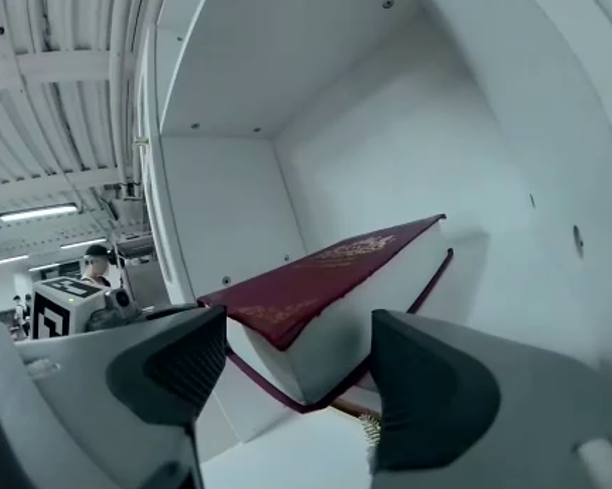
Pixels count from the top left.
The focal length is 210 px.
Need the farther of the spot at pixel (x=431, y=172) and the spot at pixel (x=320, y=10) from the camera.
the spot at pixel (x=431, y=172)
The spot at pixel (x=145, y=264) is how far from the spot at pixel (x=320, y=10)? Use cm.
275.0cm
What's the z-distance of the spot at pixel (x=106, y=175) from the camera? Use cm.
226.2cm
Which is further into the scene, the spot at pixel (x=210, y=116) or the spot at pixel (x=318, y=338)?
the spot at pixel (x=210, y=116)
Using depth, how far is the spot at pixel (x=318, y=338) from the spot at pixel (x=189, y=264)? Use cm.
27.0cm
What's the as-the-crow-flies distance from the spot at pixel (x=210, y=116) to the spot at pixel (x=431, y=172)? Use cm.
34.7cm
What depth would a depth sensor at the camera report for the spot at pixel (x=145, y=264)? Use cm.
212.0cm
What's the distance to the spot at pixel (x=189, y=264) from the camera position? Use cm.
30.5cm
